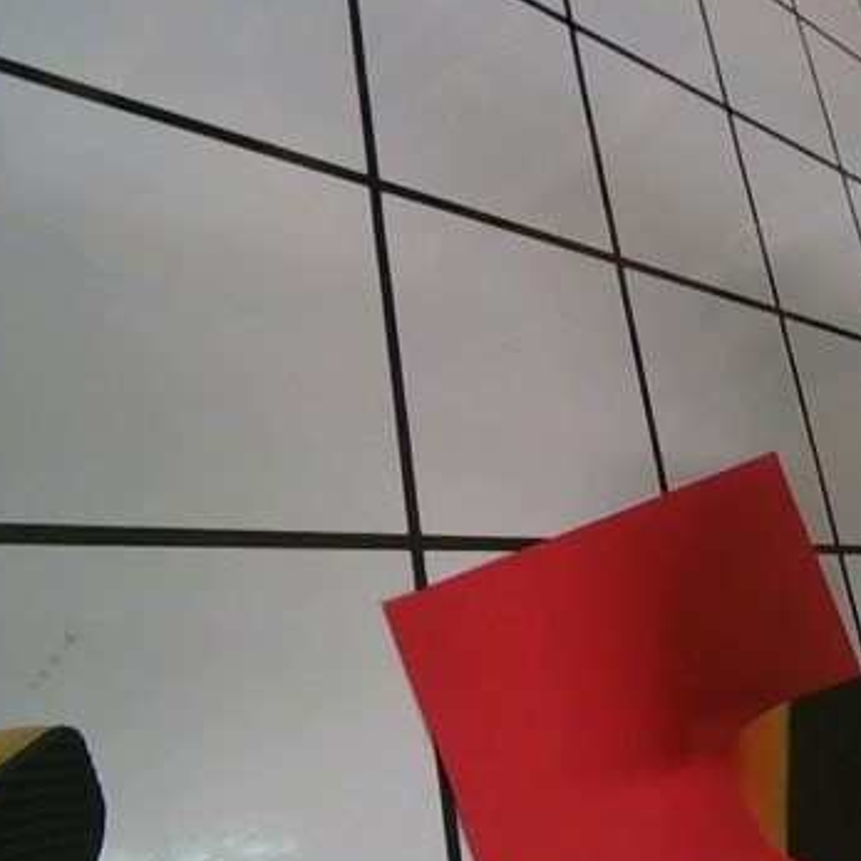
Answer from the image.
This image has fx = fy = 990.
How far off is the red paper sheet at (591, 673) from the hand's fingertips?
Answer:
17 cm
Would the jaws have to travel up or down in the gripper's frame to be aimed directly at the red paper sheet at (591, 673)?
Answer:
down
